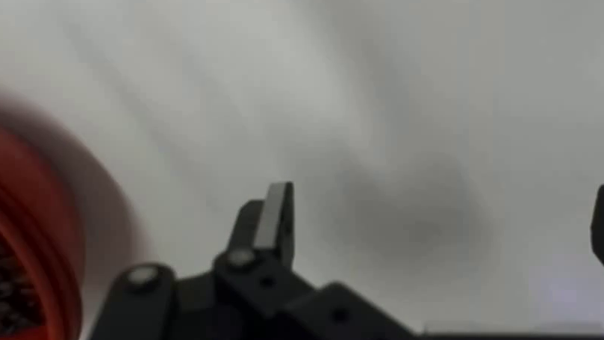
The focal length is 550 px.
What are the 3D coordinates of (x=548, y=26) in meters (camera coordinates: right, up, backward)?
(0.089, 0.052, -0.189)

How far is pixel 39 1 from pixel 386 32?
14.2cm

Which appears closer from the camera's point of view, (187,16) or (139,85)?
(187,16)

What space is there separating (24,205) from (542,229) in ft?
0.72

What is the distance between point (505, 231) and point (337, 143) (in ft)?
0.28

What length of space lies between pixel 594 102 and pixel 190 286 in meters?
0.17

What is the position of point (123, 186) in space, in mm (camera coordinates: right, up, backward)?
(-86, -8, -274)

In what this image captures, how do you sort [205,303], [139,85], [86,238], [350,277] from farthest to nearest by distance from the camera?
[86,238]
[350,277]
[139,85]
[205,303]

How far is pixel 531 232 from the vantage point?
0.24 metres

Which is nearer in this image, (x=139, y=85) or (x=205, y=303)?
(x=205, y=303)

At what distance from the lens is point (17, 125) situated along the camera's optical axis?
0.27 m

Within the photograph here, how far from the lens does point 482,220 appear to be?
0.24 m

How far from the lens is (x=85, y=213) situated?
289 millimetres

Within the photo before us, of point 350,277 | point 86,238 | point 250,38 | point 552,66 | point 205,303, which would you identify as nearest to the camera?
point 205,303

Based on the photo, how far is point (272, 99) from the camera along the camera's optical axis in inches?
9.06

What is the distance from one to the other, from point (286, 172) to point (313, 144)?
0.068 feet

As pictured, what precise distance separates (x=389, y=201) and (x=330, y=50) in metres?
0.07

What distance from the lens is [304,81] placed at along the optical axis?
222 millimetres

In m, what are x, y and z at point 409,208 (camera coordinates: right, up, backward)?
(0.049, -0.017, -0.245)

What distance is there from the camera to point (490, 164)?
224 millimetres

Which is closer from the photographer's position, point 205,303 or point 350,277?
point 205,303

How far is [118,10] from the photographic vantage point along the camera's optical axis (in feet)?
0.73

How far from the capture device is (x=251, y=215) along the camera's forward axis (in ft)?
0.48
